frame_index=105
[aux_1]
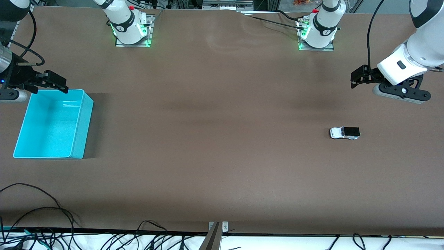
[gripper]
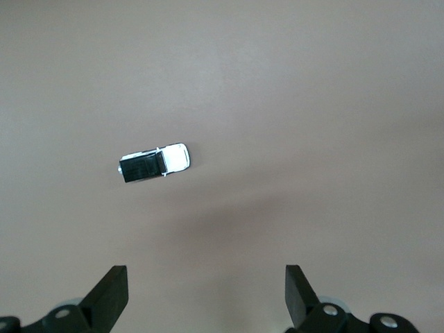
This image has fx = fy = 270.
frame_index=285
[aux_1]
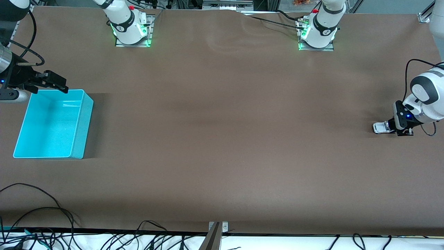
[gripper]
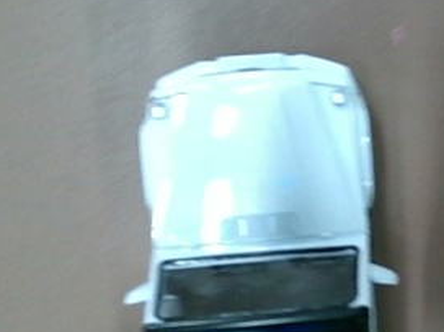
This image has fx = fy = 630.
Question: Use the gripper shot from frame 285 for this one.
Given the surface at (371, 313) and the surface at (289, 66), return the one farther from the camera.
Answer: the surface at (289, 66)

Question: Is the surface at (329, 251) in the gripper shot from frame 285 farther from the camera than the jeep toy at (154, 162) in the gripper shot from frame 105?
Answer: no

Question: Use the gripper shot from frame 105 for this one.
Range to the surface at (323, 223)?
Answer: 57.1 cm

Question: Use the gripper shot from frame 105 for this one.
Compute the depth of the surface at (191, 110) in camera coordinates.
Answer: 52.1 cm

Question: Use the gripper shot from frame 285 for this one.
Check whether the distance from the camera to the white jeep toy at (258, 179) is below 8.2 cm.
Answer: no

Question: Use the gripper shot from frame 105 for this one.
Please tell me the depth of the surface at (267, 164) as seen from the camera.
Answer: 54.4 cm

